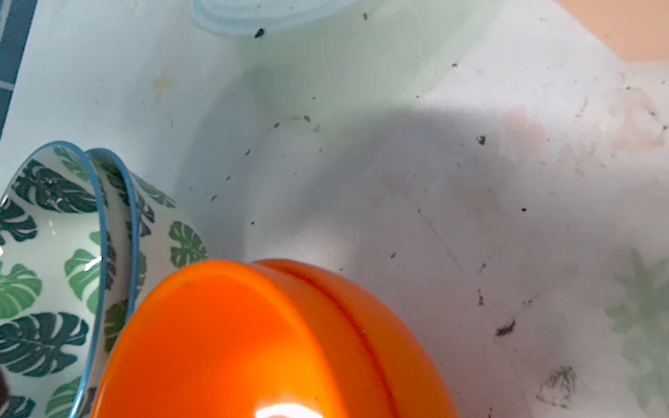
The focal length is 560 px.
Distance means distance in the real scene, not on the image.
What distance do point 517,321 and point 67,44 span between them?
45.7 cm

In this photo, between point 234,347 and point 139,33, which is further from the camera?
point 139,33

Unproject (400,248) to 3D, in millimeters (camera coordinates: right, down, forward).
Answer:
(25, 13, 199)

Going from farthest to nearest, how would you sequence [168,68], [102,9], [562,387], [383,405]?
[102,9], [168,68], [562,387], [383,405]

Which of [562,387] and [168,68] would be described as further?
[168,68]

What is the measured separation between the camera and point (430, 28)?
7.92 inches

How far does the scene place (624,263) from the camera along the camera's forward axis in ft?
0.456

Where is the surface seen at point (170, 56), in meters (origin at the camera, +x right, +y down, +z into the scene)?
(-0.094, -0.087, 0.355)

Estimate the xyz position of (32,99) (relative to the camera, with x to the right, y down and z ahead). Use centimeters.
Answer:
(-25.1, -9.2, 53.9)

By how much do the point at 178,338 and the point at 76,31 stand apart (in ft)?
1.282

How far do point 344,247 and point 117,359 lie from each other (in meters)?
0.082

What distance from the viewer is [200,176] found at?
0.308 m

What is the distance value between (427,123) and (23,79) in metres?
0.487

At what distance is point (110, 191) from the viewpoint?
22.9cm

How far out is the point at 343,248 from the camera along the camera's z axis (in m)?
0.221

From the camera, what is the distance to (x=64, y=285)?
0.304 m

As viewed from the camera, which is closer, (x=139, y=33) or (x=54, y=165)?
(x=54, y=165)

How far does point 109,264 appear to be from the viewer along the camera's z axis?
211mm

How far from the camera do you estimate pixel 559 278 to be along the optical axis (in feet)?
0.500

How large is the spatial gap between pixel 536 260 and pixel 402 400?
0.221 feet

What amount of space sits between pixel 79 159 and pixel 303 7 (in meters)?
0.112

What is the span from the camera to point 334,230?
0.225 m

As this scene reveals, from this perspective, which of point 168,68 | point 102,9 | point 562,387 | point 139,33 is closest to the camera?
point 562,387
